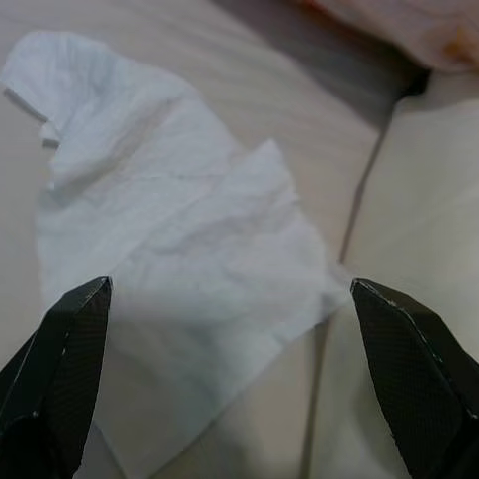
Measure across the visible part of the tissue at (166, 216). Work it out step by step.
Real span ≈ 9.2 cm
Edges: (41, 277), (283, 161)
Span in pixels = √((283 − 41)² + (277 − 161)²) = 268 px
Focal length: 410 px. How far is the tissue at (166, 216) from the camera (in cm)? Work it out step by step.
Distance = focal length × real span ÷ span in pixels = 410 × 9.2 ÷ 268 = 14.1 cm
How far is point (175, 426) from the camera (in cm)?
11.3
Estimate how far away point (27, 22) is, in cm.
22.3
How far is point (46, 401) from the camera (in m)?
0.067
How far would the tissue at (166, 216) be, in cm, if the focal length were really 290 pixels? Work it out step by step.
Distance = focal length × real span ÷ span in pixels = 290 × 9.2 ÷ 268 = 10.0 cm
